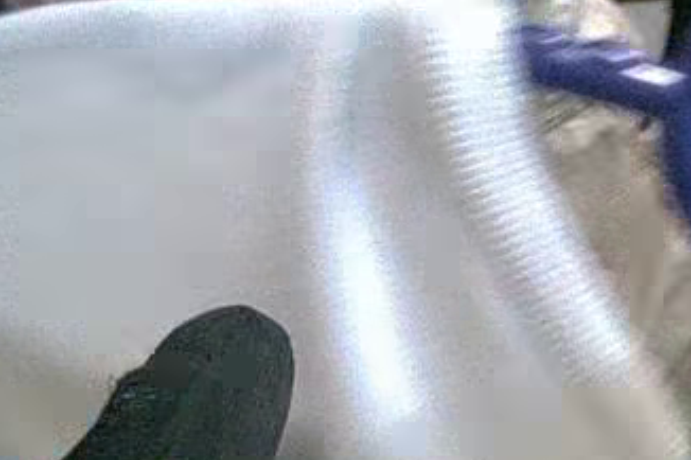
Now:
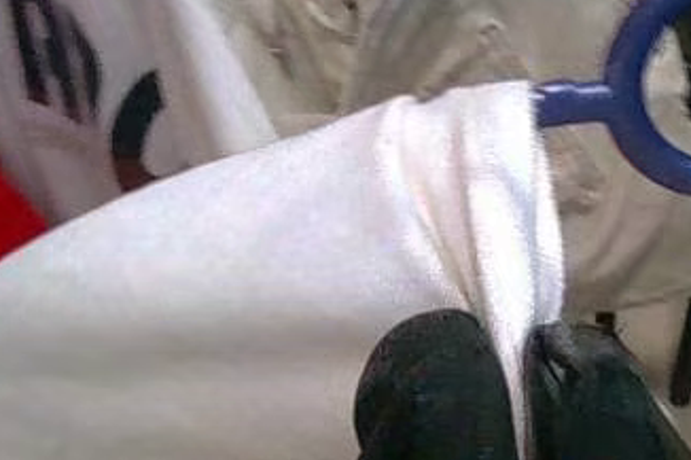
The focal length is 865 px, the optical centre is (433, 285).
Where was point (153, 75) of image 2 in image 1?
hidden
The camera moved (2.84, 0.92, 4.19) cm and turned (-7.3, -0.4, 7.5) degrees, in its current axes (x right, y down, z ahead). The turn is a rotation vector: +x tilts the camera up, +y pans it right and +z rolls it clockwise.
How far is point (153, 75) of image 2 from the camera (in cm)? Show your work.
In image 1: hidden, so can't triangulate
Depth by eye ≈ 43.7 cm
